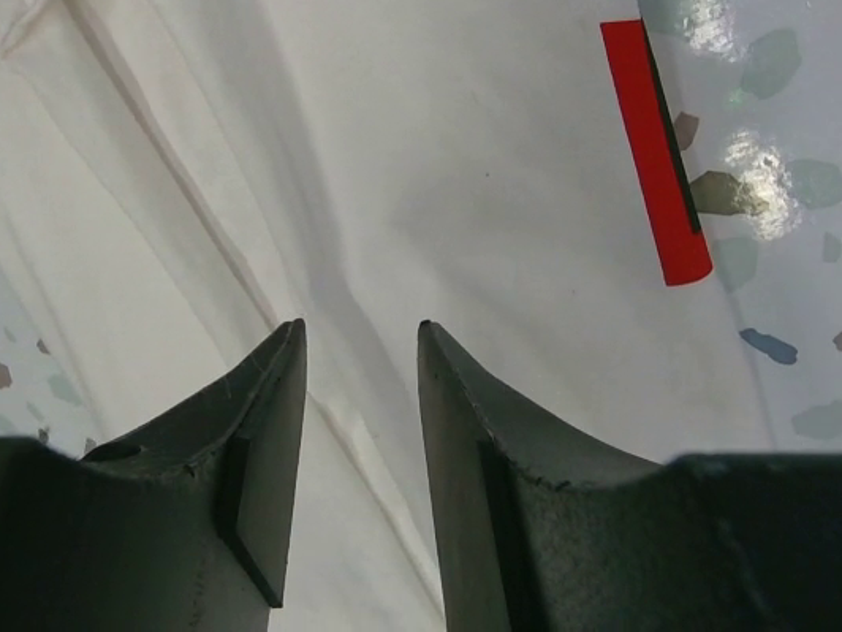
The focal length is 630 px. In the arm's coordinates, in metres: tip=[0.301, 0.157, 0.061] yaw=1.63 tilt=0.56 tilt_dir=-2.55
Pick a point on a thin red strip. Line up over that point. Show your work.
Thin red strip: at (686, 258)
Going straight down, the gripper lands at: (412, 256)
Offset right in the image ~ 0.077 m
Offset up in the image ~ 0.009 m
Image right, in the arm's axes = (cos(yaw), sin(yaw)) = (cos(1.63), sin(1.63)) = (-0.059, 0.998)
Image up, in the arm's axes = (-sin(yaw), cos(yaw)) = (-0.998, -0.059)
Move = offset right * image right + offset up * image up = 0.077 * (-0.059, 0.998) + 0.009 * (-0.998, -0.059) = (-0.014, 0.076) m
New position = tip + move = (0.301, 0.157) + (-0.014, 0.076) = (0.287, 0.233) m
Length of the move = sqrt((-0.014)**2 + 0.076**2) = 0.077 m
Already lined up (within 0.02 m)? 0.077 >= 0.02, so no
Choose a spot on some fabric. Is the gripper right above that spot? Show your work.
Fabric: at (220, 105)
Going straight down, the gripper lands at: (412, 256)
Offset right in the image ~ -0.064 m
Offset up in the image ~ 0.043 m
Image right, in the arm's axes = (cos(yaw), sin(yaw)) = (cos(1.63), sin(1.63)) = (-0.059, 0.998)
Image up, in the arm's axes = (-sin(yaw), cos(yaw)) = (-0.998, -0.059)
Move = offset right * image right + offset up * image up = -0.064 * (-0.059, 0.998) + 0.043 * (-0.998, -0.059) = (-0.039, -0.066) m
New position = tip + move = (0.301, 0.157) + (-0.039, -0.066) = (0.262, 0.091) m
Length of the move = sqrt((-0.039)**2 + (-0.066)**2) = 0.077 m
Lined up (within 0.02 m)? 0.077 >= 0.02, so no
